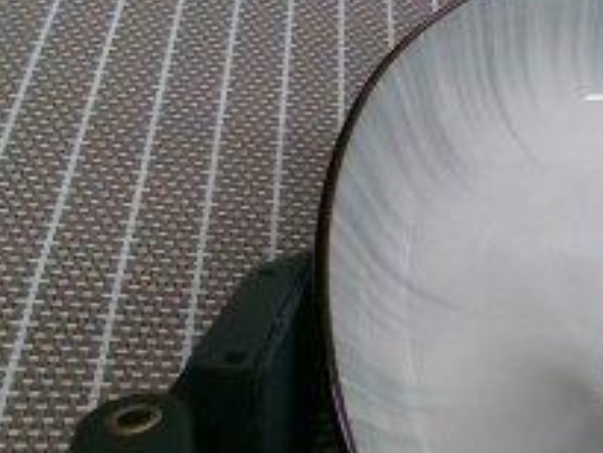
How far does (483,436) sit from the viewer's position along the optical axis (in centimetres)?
8.9

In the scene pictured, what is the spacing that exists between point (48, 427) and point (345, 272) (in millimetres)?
53

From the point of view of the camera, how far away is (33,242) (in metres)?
0.12

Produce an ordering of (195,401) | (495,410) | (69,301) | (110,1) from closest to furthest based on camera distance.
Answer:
(195,401), (495,410), (69,301), (110,1)

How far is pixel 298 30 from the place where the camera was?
160mm

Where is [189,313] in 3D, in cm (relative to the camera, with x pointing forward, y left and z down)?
(11.5, 1.9, 1.5)

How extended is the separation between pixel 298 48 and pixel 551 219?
7.2cm

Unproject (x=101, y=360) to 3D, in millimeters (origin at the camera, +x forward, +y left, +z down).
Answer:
(109, 32, 22)

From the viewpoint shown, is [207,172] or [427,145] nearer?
[427,145]

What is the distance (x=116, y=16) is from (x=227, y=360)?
0.11 m

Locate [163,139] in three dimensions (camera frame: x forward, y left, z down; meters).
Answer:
(0.136, 0.027, -0.017)

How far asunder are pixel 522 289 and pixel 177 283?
2.40 inches

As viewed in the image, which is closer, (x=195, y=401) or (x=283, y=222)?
(x=195, y=401)

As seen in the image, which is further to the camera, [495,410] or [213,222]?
[213,222]

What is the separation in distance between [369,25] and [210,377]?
0.12 m

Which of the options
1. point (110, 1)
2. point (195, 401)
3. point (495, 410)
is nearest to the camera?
point (195, 401)

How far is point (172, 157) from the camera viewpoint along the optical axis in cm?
13.4

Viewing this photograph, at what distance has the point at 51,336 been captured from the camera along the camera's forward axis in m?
0.11

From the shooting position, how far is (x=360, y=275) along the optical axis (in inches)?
3.55

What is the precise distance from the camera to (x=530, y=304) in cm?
10.6

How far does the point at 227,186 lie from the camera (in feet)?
0.43

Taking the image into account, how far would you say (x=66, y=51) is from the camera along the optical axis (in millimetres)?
147
